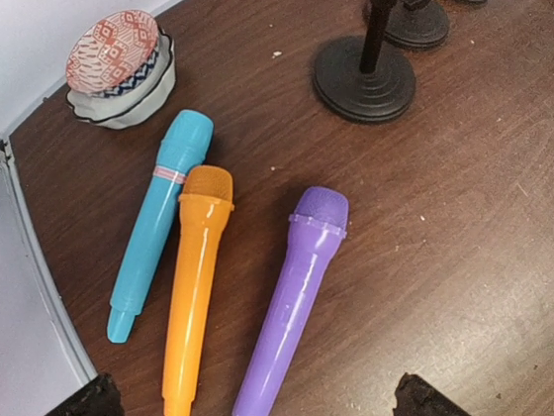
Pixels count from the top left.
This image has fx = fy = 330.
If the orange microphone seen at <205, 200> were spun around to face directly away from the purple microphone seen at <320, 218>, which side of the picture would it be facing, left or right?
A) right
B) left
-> B
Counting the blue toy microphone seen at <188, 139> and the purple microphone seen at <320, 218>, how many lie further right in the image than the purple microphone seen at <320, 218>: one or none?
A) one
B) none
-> B
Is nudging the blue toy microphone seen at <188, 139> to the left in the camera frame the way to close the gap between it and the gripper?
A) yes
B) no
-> B
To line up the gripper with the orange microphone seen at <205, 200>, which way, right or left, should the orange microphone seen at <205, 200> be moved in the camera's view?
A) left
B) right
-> B
